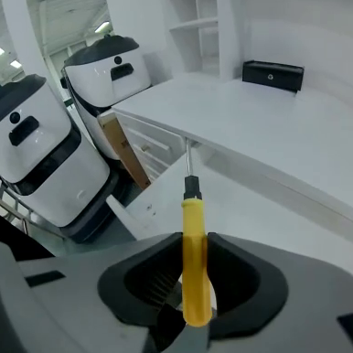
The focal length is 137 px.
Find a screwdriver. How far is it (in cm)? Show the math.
Location: (194, 252)
Endpoints: (182, 233), (205, 233)
Apparent size = 205 - 182 = 23 px
True size ~ 1.8 cm
Distance from the camera = focal length * true size / apparent size = 137 * 1.8 / 23 = 10.7 cm
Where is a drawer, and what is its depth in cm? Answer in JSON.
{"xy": [269, 211], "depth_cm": 27.5}
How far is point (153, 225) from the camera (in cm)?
27.1
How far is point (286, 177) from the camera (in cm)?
19.5
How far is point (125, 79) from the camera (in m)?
0.737
